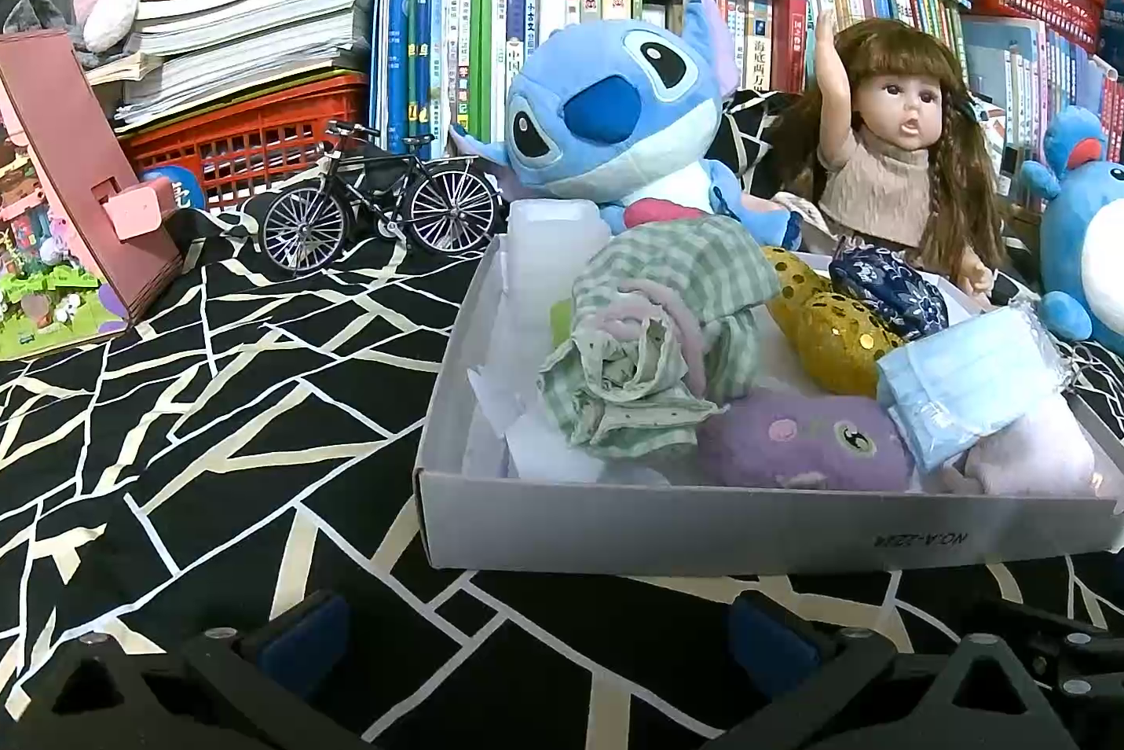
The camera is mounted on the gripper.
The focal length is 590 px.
### In OpenGL-style texture coordinates with v = 0 at the bottom of the image, which has the greater v, the doll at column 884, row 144 or the navy floral pouch?
A. the navy floral pouch
B. the doll
B. the doll

### If the rule is 'grab the doll unless it is farther from the camera than the navy floral pouch', should the doll be grabbed?
A. no
B. yes
A. no

### Swinging the camera to the right, is the doll lost from view earlier or later than the middle of the current shot?
A. earlier
B. later
B. later

